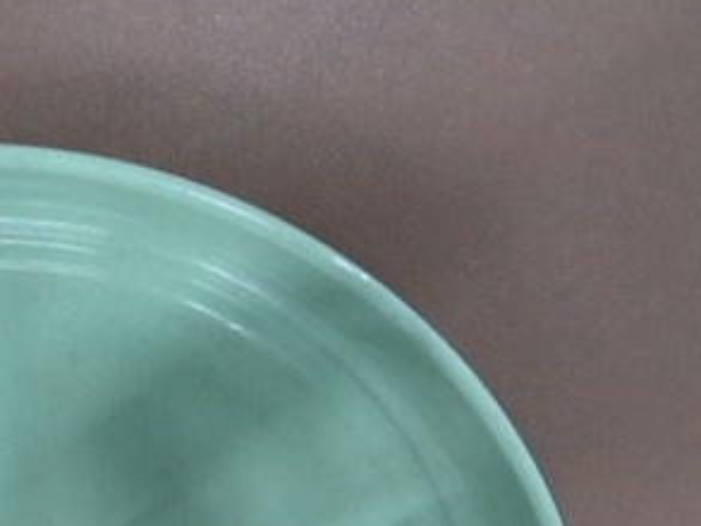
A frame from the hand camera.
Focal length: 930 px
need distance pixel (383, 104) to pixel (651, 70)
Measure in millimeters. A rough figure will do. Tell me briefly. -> 46 millimetres
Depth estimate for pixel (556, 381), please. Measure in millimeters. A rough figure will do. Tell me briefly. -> 174 millimetres or so.
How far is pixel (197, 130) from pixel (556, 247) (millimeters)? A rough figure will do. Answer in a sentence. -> That's roughly 66 millimetres.
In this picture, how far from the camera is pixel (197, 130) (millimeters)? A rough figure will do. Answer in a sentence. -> It's 157 millimetres away.
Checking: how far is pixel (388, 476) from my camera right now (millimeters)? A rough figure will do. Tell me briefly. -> Roughly 163 millimetres from the viewpoint.
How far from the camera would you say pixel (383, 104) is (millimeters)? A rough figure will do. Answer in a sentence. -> It's 161 millimetres away.
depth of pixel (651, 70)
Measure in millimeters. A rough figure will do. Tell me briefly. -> 168 millimetres, roughly.
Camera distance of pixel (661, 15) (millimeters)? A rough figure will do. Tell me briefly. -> Roughly 166 millimetres from the viewpoint.
